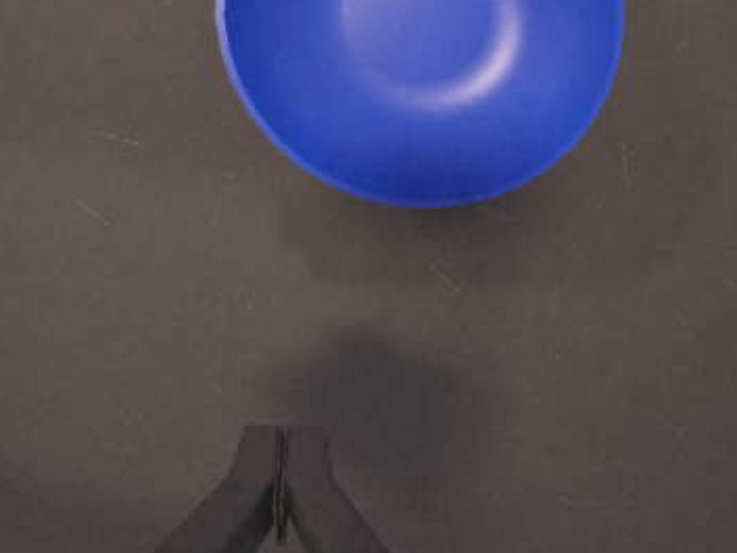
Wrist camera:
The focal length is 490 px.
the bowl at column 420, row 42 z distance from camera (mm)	186
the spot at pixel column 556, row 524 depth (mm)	390
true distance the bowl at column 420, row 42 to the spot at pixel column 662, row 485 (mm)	437
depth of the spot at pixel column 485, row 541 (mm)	392
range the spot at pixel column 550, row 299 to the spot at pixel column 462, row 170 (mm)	108
